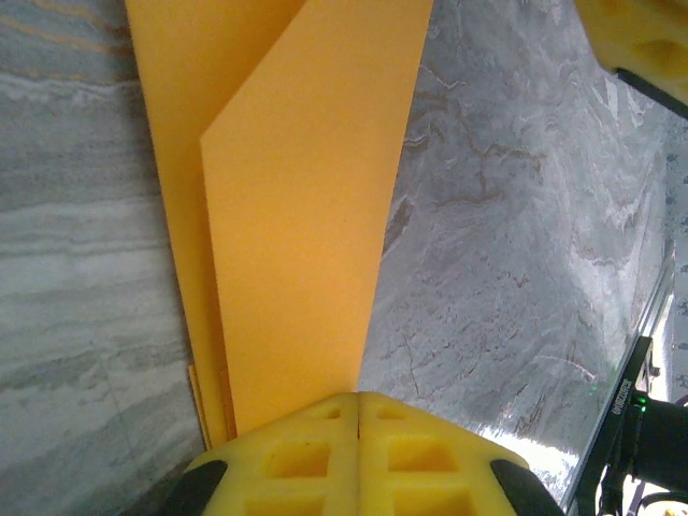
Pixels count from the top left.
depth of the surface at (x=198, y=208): 65 mm
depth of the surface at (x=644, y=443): 302 mm
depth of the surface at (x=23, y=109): 52 mm
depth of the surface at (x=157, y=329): 66 mm
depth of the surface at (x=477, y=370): 148 mm
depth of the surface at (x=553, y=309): 203 mm
